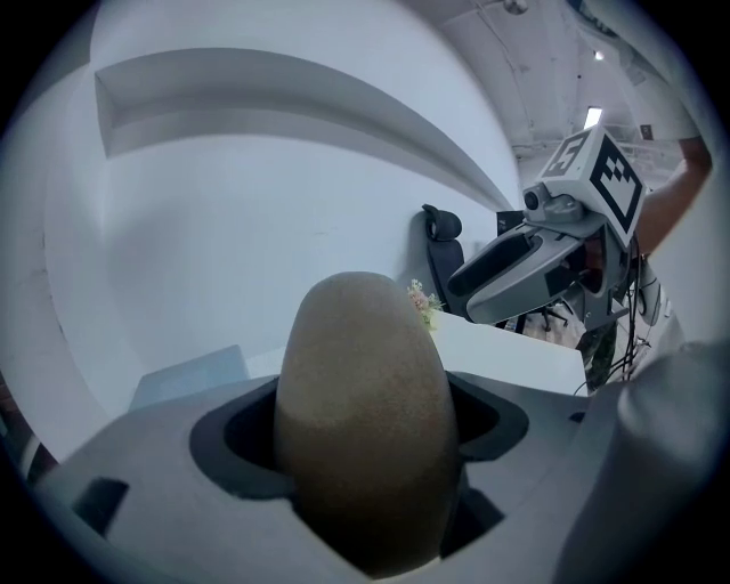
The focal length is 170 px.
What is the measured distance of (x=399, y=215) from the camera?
2.282 feet

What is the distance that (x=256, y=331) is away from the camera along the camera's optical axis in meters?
0.41

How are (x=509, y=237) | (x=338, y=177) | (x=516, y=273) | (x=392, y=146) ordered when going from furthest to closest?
(x=392, y=146) → (x=338, y=177) → (x=509, y=237) → (x=516, y=273)

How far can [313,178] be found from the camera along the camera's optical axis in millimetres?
445

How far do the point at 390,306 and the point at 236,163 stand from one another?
517 mm

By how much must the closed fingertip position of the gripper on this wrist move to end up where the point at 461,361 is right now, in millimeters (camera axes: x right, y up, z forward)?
(198, -99, 217)

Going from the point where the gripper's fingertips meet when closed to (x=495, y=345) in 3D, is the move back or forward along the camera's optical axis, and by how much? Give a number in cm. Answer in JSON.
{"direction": "forward", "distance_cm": 24.5}

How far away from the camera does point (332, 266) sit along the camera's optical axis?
53.8 cm

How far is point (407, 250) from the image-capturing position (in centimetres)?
76.1

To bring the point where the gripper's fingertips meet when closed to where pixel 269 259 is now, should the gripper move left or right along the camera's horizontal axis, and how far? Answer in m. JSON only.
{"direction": "left", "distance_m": 0.260}

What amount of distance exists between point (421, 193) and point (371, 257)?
18.13 inches

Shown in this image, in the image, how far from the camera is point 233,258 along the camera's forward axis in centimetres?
35.8

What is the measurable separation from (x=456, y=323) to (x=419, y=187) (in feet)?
2.16

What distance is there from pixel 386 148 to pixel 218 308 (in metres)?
0.81

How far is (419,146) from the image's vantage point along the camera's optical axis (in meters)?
0.69

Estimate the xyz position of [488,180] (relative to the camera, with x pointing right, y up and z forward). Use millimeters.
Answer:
(1011, 900, 1096)

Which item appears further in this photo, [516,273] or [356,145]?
[356,145]

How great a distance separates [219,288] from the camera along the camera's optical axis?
0.35 m

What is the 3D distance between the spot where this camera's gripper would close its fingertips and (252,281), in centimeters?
42.0

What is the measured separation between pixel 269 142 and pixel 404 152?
57.9 cm

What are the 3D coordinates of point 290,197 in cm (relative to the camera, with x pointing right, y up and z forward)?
(-20.7, 25.4, 41.8)

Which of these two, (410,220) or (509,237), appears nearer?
(509,237)

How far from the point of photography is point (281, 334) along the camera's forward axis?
0.46 meters

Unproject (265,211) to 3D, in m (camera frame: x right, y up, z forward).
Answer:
(-0.259, 0.203, 0.387)

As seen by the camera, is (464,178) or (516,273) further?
(464,178)

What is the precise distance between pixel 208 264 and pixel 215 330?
165 millimetres

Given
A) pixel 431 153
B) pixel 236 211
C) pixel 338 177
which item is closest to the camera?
pixel 236 211
